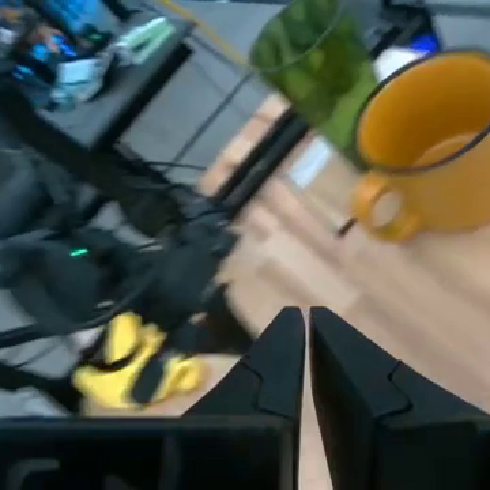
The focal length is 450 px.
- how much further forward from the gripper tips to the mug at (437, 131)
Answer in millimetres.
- 278 millimetres
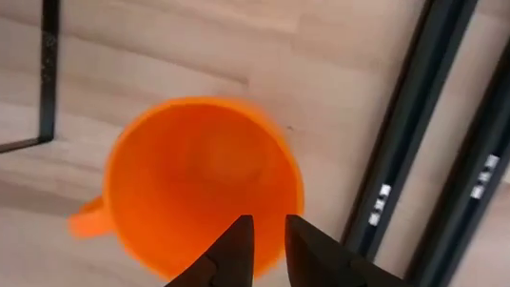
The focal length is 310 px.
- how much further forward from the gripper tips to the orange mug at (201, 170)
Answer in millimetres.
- 111 millimetres
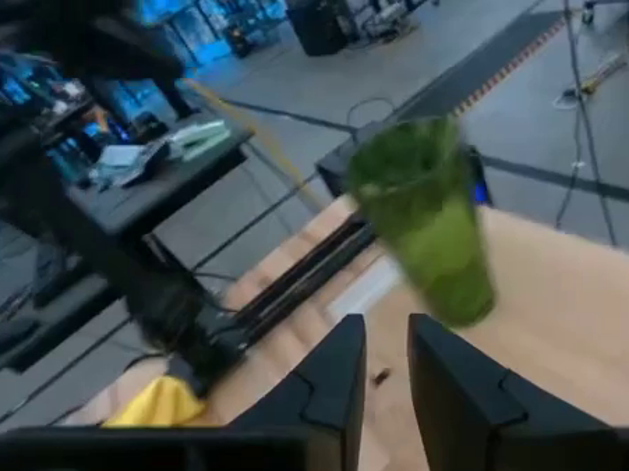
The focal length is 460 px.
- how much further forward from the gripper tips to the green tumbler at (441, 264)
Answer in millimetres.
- 221 millimetres
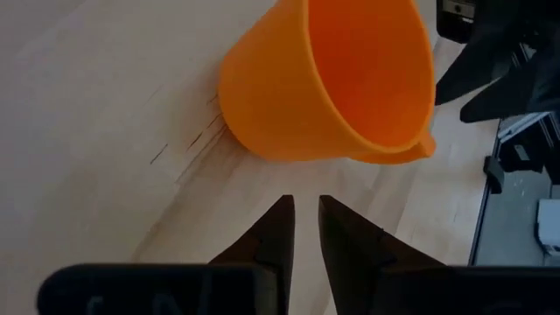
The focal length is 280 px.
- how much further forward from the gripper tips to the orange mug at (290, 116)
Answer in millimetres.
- 29 millimetres
